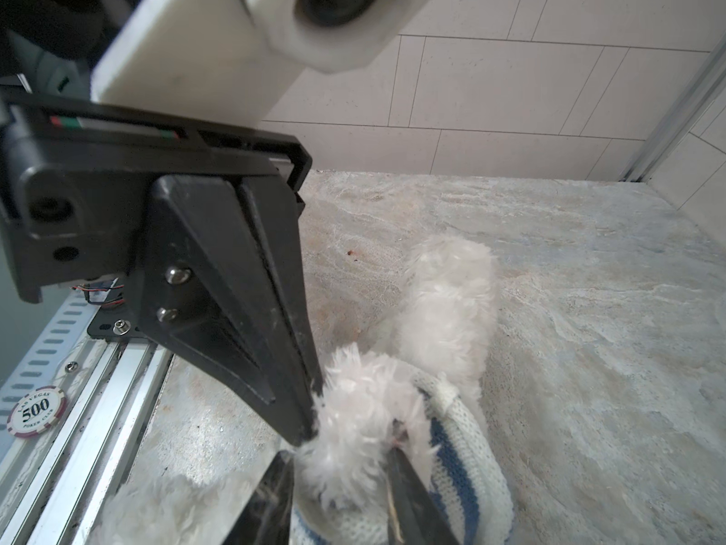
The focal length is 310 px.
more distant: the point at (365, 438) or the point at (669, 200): The point at (669, 200)
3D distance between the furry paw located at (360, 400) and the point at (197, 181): 7.5 centimetres
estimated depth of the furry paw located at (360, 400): 8.9 centimetres
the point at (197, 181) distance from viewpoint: 8.2 centimetres
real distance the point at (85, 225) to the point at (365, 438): 9.2 centimetres
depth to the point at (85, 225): 7.3 centimetres
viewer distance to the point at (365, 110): 55.7 centimetres
